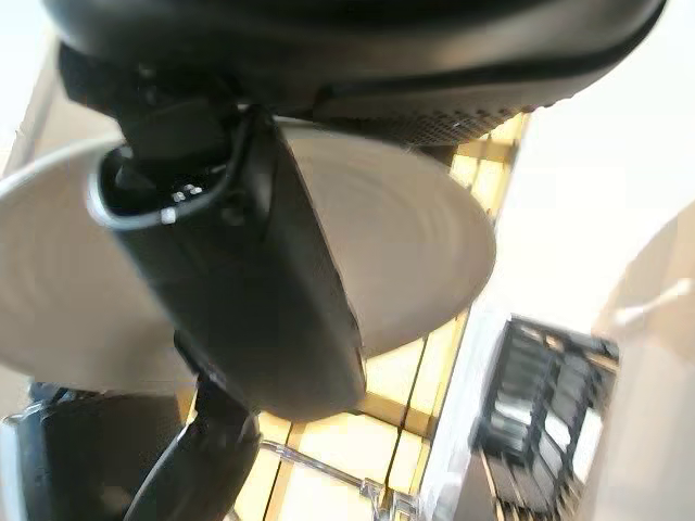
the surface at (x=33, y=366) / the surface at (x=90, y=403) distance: 3cm
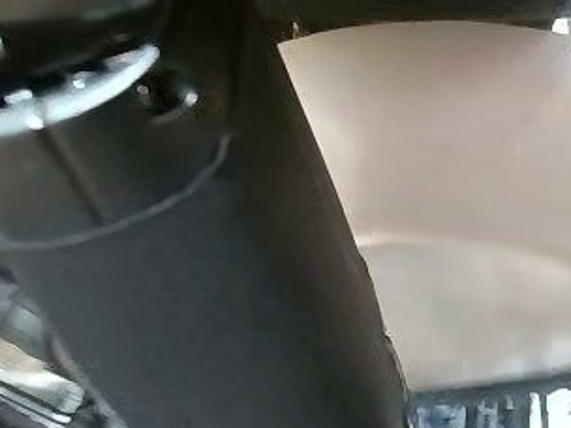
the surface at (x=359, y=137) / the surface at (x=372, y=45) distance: 2cm
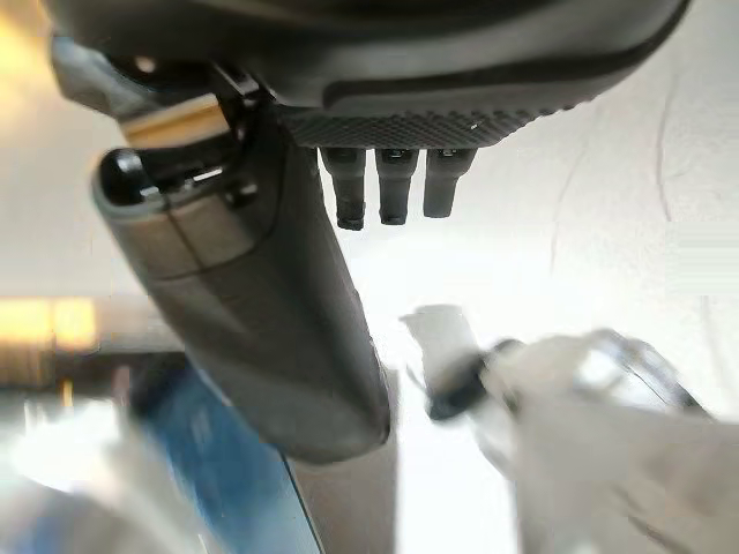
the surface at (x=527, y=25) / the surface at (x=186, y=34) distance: 4cm
